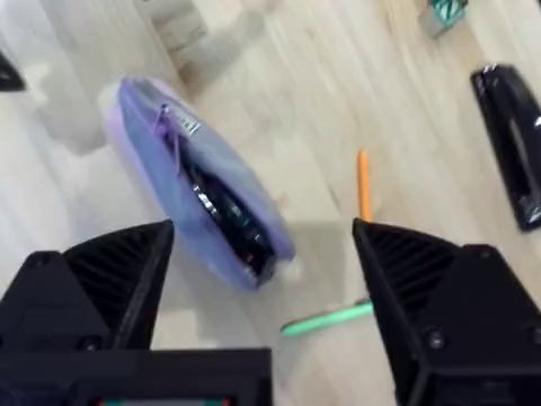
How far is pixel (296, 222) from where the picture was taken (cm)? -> 43.3 cm
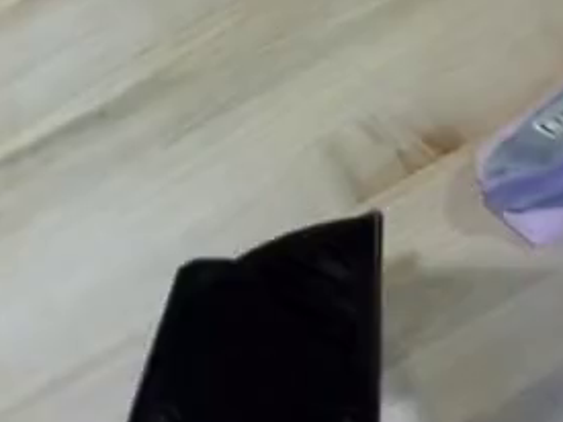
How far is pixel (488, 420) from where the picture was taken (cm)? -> 40.9 cm
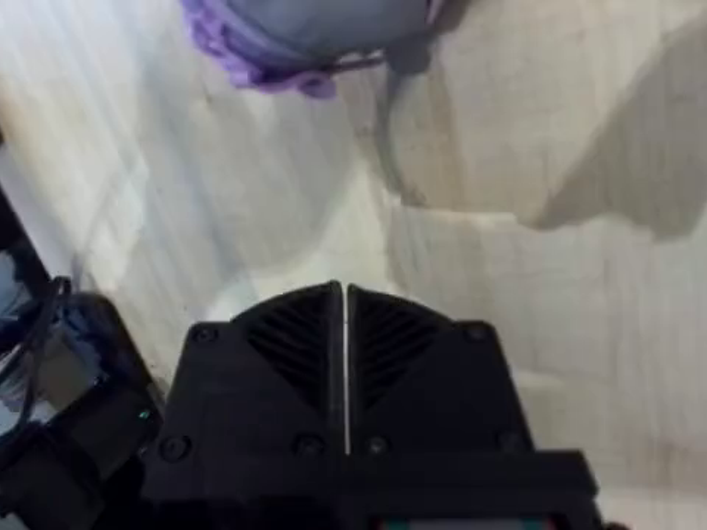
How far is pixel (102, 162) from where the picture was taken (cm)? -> 32.1 cm
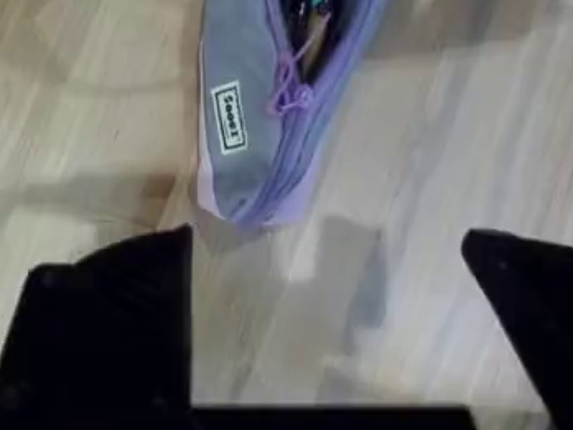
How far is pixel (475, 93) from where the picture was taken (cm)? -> 42.8 cm
